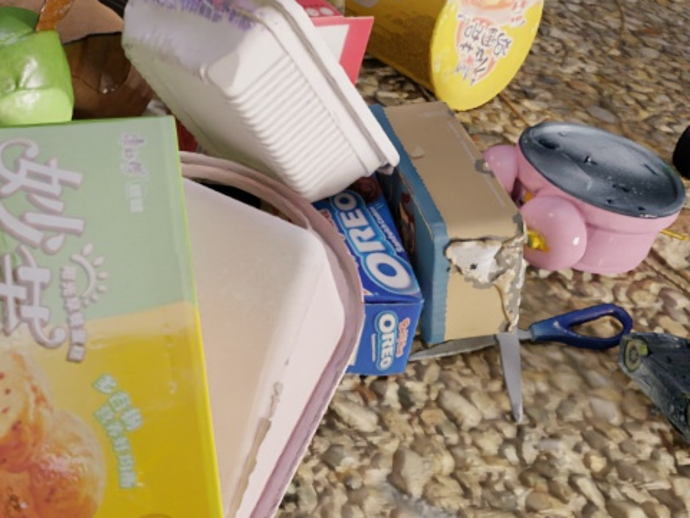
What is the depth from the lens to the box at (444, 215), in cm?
82.3
